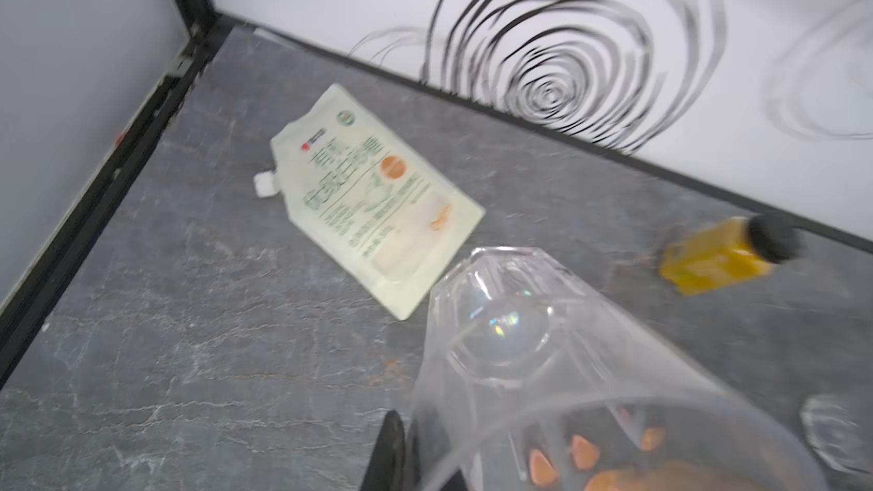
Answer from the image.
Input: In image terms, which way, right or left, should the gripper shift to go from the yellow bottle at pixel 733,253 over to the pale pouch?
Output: left
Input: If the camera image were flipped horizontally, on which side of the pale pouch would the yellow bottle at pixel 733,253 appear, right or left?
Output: left
